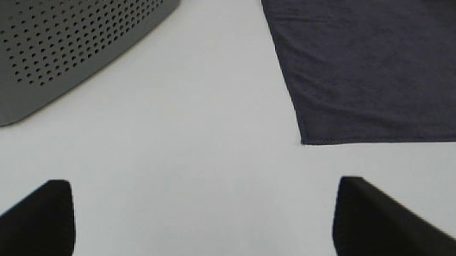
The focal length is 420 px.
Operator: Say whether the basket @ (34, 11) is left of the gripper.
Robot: yes
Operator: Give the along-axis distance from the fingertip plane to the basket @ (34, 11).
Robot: 291 millimeters
